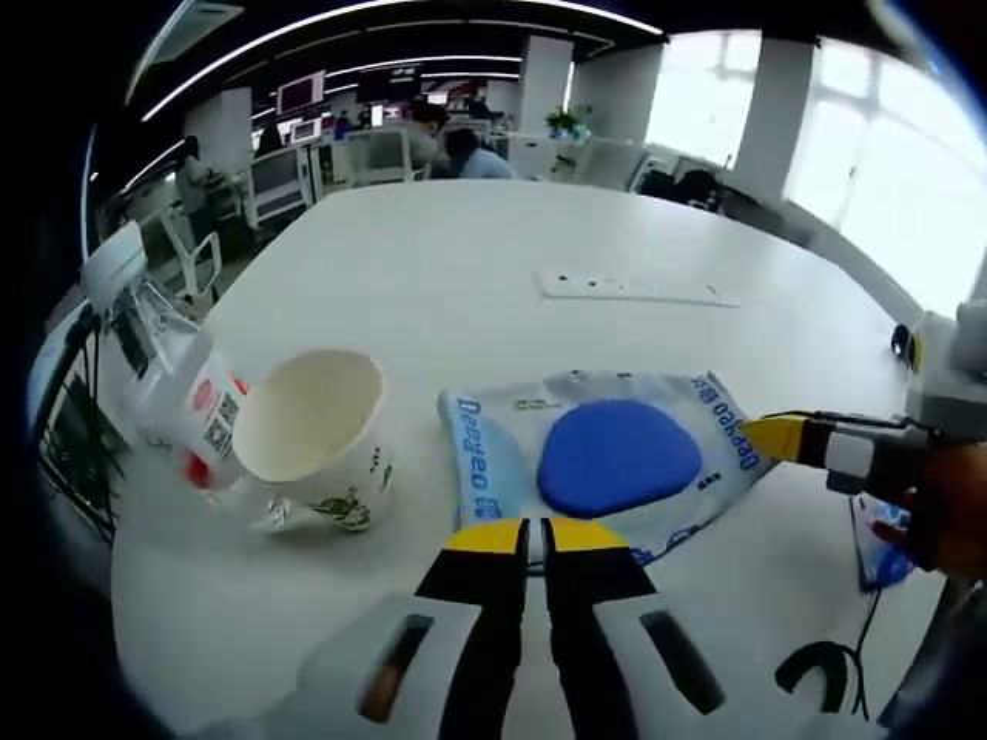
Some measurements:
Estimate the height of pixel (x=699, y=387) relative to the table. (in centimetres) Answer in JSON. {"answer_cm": 1.7}
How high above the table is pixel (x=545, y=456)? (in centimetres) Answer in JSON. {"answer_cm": 1.5}
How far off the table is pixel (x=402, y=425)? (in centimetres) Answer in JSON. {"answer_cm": 0.0}
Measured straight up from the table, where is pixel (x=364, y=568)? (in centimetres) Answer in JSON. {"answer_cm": 0.0}
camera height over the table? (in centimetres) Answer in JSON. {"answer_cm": 17.8}
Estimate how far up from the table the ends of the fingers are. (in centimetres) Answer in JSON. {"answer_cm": 5.3}
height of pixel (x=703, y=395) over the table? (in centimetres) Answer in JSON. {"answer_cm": 1.6}
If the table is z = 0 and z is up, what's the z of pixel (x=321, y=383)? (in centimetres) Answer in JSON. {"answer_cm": 6.9}
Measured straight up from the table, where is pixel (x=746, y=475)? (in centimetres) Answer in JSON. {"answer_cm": 1.6}
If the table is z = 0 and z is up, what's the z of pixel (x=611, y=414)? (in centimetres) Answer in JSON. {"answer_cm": 1.6}
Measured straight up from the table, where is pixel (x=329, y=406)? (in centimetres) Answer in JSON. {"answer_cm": 5.6}
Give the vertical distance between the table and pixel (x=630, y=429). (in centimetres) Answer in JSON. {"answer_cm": 1.5}
